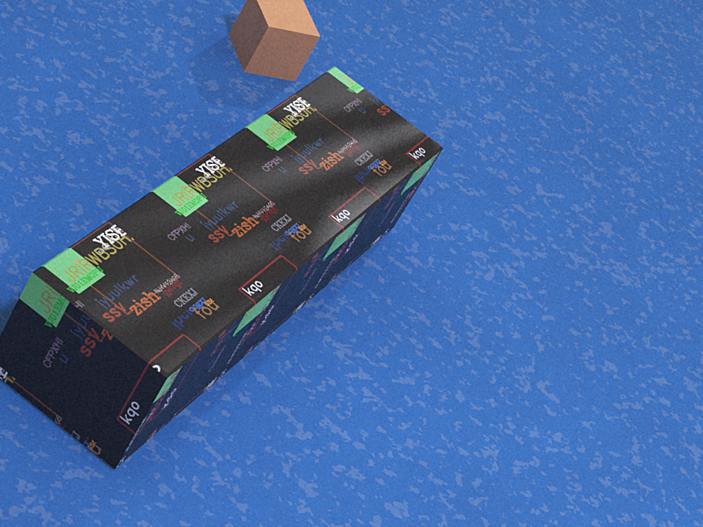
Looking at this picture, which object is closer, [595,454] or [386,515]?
[386,515]

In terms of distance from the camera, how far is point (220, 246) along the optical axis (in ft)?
2.153

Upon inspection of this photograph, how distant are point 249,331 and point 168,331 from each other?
2.16 inches

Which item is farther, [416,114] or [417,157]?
[416,114]

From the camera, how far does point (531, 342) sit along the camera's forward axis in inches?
30.32

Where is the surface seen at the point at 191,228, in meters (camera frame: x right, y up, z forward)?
(-0.049, 0.011, 0.656)

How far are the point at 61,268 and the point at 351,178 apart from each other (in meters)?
0.137

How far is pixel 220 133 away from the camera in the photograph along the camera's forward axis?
0.778 m

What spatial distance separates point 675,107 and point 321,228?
31.9 cm

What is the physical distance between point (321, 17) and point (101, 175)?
0.179 m

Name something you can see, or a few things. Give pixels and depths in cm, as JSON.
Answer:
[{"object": "box", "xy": [209, 264], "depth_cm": 64.7}]

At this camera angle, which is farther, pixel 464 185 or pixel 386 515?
pixel 464 185

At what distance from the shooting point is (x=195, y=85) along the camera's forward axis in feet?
2.604

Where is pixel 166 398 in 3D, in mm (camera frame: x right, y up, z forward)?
(-54, -39, 620)

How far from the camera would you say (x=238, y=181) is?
2.251 ft

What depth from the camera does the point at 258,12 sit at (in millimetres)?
811

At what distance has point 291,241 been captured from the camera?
2.214 feet

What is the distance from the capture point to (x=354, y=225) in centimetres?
70.5
